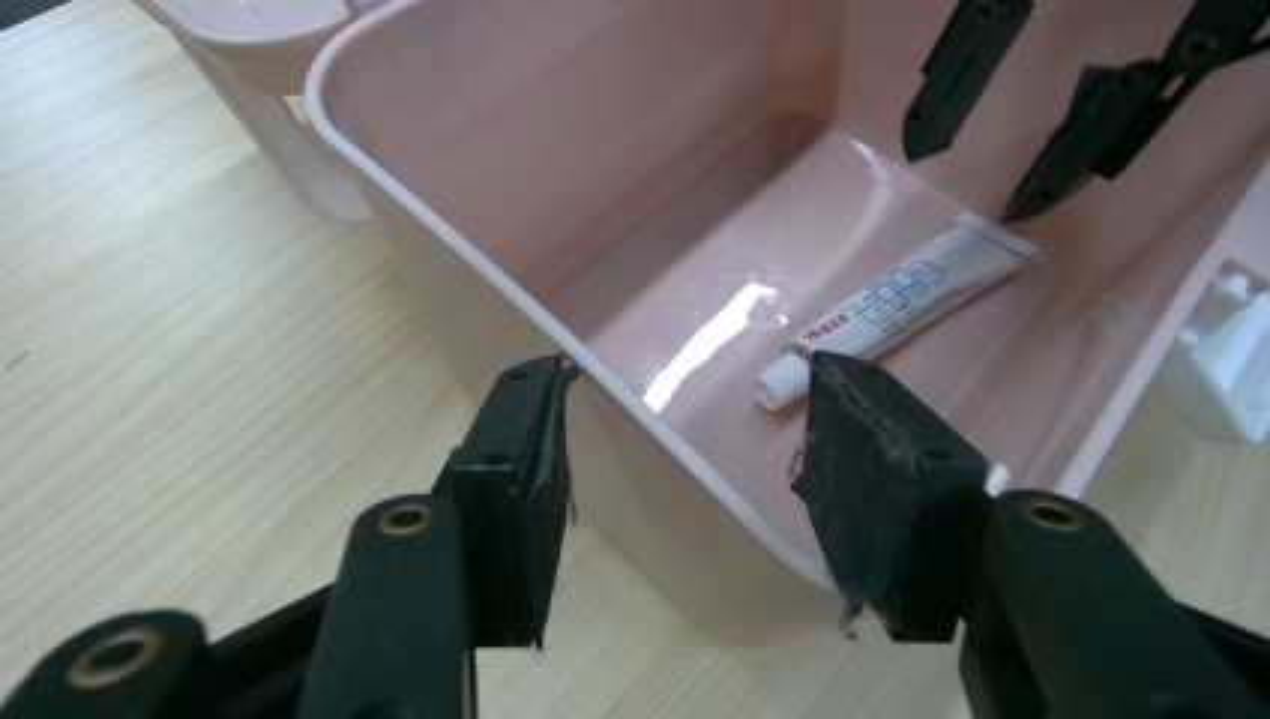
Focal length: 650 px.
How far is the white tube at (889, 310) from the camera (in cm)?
23.7
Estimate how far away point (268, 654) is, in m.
0.062
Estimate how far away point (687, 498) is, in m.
0.104
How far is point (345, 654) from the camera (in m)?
0.051
